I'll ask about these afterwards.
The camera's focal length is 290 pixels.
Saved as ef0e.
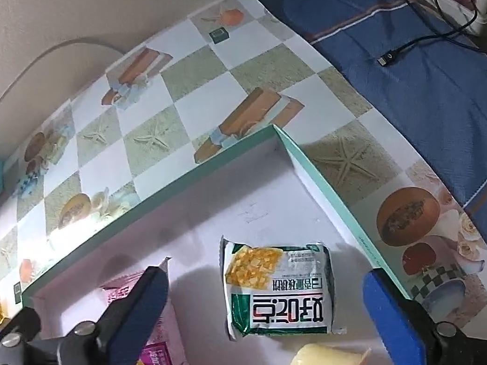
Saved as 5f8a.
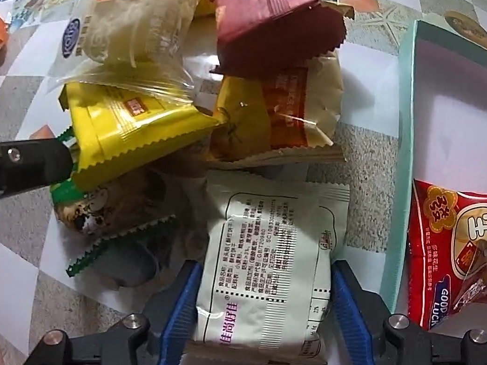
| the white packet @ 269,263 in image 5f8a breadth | 4.9 centimeters |
